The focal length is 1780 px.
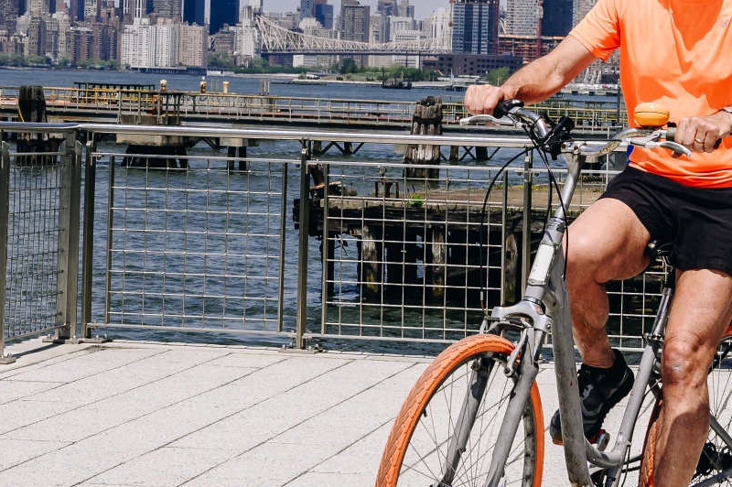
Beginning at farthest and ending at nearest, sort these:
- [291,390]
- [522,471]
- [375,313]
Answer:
1. [375,313]
2. [291,390]
3. [522,471]

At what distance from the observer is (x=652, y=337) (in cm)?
470

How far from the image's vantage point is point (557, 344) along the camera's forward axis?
450 cm

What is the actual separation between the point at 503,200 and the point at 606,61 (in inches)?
192

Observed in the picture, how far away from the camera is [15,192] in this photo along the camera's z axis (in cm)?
925

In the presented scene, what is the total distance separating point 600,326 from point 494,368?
44 centimetres

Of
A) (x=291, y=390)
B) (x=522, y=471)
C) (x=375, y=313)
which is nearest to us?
(x=522, y=471)

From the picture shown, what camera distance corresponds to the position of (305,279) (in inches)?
398

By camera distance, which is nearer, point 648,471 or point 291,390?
point 648,471

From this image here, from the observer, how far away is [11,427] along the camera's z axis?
7.41 metres

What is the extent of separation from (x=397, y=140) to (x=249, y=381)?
148 centimetres

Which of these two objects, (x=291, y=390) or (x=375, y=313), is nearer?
(x=291, y=390)

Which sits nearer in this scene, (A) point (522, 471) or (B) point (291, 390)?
(A) point (522, 471)

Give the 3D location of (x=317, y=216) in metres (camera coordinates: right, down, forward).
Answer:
(-0.31, -0.17, 11.47)

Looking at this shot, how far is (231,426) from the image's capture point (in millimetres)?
7705

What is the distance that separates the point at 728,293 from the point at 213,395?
13.9ft

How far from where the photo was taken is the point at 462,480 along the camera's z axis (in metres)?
4.30

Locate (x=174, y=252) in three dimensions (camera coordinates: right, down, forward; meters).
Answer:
(-1.12, 0.05, 10.36)

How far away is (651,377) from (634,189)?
494mm

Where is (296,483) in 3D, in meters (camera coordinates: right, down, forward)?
(-0.25, 0.88, 6.50)

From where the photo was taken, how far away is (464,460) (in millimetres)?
4277

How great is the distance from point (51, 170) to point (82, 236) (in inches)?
20.3

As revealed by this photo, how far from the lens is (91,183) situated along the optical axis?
994 centimetres
